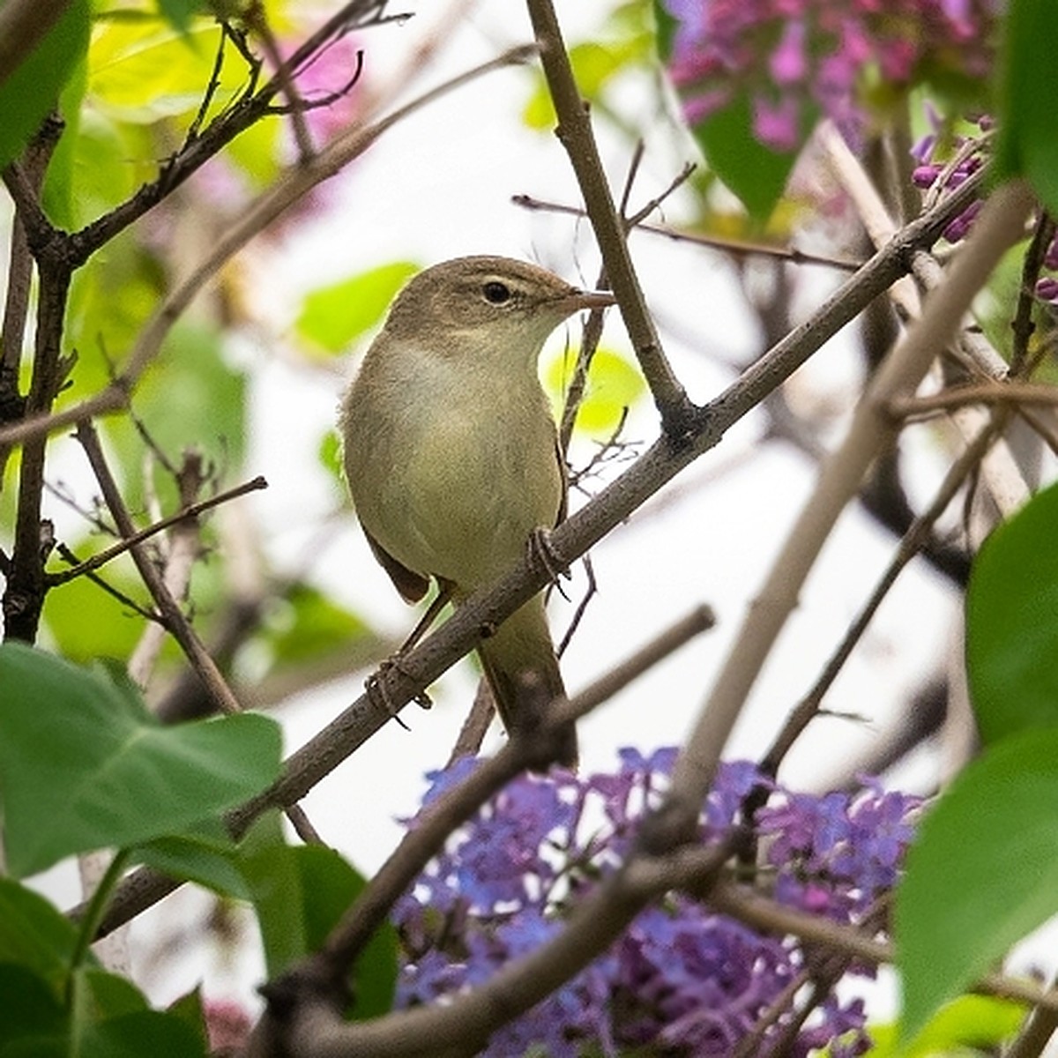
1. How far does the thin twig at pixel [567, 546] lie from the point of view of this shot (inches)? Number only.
22.0
